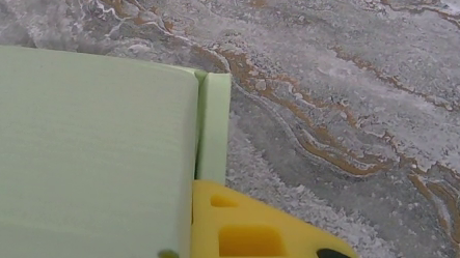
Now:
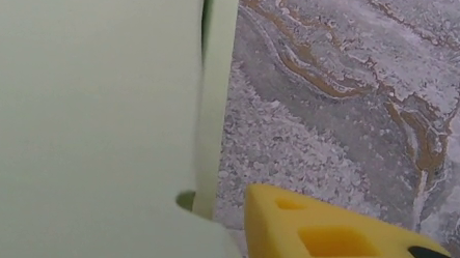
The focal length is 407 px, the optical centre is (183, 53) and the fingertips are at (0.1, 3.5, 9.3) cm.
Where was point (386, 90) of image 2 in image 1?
[408, 162]
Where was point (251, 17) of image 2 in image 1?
[267, 105]
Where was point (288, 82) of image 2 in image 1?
[309, 165]
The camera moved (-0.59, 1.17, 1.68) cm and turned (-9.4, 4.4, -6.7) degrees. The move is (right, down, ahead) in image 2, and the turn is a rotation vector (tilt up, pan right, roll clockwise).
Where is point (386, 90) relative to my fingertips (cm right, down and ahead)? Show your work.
Match in image 1: (408, 162)
Lens distortion: small
With the camera's turn undone = (408, 162) rotated by (9.4, -4.4, 6.7) degrees = (353, 112)
Shift in x = 353 - 386 = -33 px
Pixels from centre = 353 - 183 = 170 px
Depth = (focal length * move right - pixels from centre * move ahead) / shift = (407 * (-0.59) - 170 * 1.68) / (-33) = (-240.13 - 285.6) / (-33) = -525.73 / (-33) = 15.9 cm
Right of the camera = (x - centre x) * depth / focal length = (386 - 183) * 15.9 / 407 = 7.9 cm
Down from the camera = (y - centre y) * depth / focal length = (90 - 53) * 15.9 / 407 = 1.4 cm
From the fingertips = (right, down, depth) - fingertips = (7.9, 1.4, 15.9) - (0.1, 3.5, 9.3) = (7.8, -2.1, 6.6) cm
Would closing now pinch that exact spot? no
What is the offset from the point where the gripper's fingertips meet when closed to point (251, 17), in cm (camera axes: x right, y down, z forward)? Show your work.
Match in image 1: (267, 105)
Lens distortion: small
With the camera's turn undone = (267, 105) rotated by (9.4, -4.4, 6.7) degrees = (232, 45)
Shift in y = 45 - 17 = 28 px
Pixels from centre = 45 - 53 = -8 px
Depth = (focal length * move down - pixels from centre * move ahead) / shift = (407 * 1.17 - (-8) * 1.68) / 28 = (476.19 - (-13.44)) / 28 = 489.63 / 28 = 17.5 cm
Right of the camera = (x - centre x) * depth / focal length = (251 - 183) * 17.5 / 407 = 2.9 cm
Down from the camera = (y - centre y) * depth / focal length = (17 - 53) * 17.5 / 407 = -1.5 cm
From the fingertips = (right, down, depth) - fingertips = (2.9, -1.5, 17.5) - (0.1, 3.5, 9.3) = (2.8, -5.0, 8.2) cm
Would closing now pinch that exact spot? no
